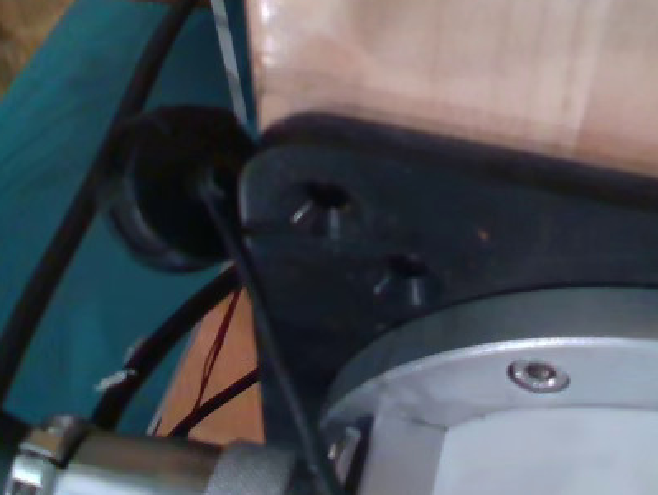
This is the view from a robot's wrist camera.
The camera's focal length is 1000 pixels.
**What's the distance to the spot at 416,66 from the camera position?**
4.7 in

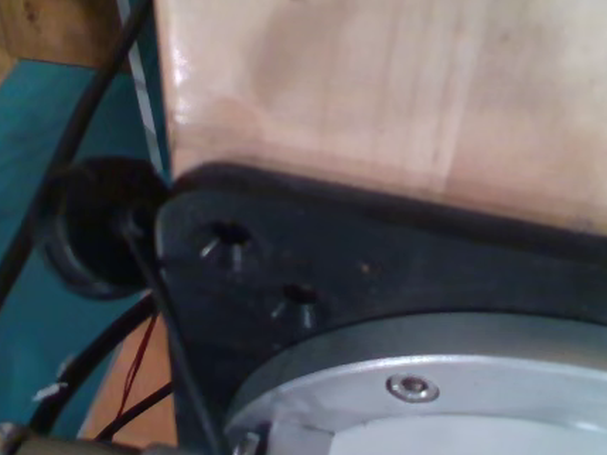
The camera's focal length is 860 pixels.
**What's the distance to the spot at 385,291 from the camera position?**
5.4 in

